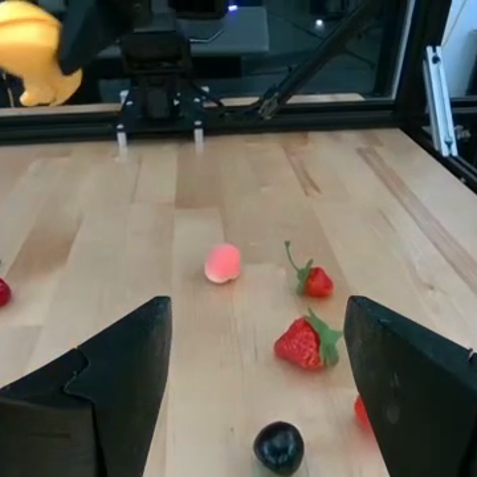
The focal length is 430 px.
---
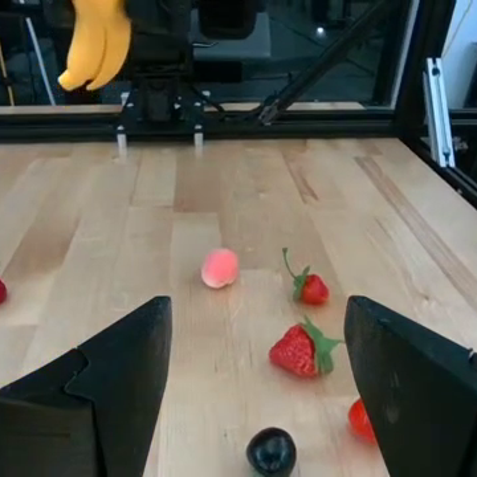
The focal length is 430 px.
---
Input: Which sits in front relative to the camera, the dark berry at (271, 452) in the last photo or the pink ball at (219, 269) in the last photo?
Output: The dark berry
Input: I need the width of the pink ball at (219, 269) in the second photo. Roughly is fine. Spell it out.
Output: Three centimetres
